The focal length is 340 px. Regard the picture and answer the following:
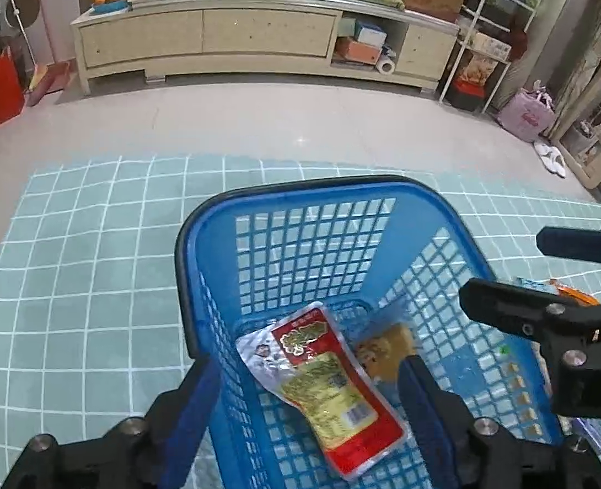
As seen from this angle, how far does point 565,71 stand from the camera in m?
1.247

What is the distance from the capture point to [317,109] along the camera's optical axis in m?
1.230

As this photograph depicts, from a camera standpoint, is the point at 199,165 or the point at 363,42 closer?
the point at 199,165

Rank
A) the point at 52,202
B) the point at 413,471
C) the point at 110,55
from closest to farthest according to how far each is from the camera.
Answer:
the point at 413,471 → the point at 52,202 → the point at 110,55

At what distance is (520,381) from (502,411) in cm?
2.8

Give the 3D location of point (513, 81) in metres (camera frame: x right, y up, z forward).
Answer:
(1.066, 0.853, 1.335)

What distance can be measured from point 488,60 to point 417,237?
62.44 inches

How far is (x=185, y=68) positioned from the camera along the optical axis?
1.235m

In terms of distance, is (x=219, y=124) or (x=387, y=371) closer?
(x=387, y=371)

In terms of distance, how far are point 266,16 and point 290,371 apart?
4.331ft

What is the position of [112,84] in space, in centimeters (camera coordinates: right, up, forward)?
(-85.1, 74.2, 124.8)

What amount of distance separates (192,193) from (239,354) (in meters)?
0.187

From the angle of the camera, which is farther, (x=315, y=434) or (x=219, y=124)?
(x=219, y=124)

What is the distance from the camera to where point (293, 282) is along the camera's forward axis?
25.9cm

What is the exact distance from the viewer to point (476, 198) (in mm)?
424

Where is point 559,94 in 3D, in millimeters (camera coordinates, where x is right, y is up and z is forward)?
(1416, 871, 1331)

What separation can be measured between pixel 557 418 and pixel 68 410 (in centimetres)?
34.6

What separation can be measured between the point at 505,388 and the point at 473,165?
4.030ft

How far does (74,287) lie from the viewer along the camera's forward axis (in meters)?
0.268

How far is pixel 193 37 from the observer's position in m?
1.125

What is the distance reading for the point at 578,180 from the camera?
1407 millimetres

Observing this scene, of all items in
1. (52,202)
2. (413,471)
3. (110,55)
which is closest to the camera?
(413,471)

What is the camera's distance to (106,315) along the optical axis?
10.17 inches
